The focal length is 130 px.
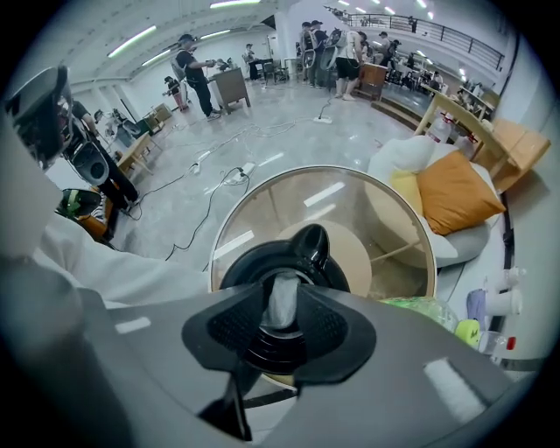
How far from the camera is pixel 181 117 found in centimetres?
247.8

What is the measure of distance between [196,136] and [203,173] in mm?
1067

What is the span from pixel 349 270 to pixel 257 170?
3.279 feet

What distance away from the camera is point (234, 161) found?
1192 mm

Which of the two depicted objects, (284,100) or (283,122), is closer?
(283,122)

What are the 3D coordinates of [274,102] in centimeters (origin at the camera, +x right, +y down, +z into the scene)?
(-10.3, -211.1, 194.5)

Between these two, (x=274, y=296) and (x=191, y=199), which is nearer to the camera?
(x=274, y=296)

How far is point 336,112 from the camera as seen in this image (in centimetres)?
152.8

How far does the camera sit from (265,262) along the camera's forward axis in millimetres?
97

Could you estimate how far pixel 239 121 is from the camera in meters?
1.683

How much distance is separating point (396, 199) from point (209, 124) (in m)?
2.653

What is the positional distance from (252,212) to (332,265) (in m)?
0.346

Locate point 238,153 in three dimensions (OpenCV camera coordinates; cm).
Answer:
(-42.7, -67.2, 124.6)

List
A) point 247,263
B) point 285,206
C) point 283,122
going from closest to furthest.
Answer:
point 247,263 → point 285,206 → point 283,122

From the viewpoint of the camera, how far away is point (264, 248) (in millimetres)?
101

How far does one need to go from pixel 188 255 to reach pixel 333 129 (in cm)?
186.2

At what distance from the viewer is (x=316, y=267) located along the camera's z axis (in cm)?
9.2

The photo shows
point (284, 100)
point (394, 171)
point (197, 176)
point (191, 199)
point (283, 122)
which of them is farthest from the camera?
point (284, 100)

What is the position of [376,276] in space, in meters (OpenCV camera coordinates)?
(0.515, 0.310, 0.579)

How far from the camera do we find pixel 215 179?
1.104m

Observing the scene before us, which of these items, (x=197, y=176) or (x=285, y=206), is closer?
(x=285, y=206)

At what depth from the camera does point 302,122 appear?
1.441m

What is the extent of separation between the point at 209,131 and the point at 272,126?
1010 mm
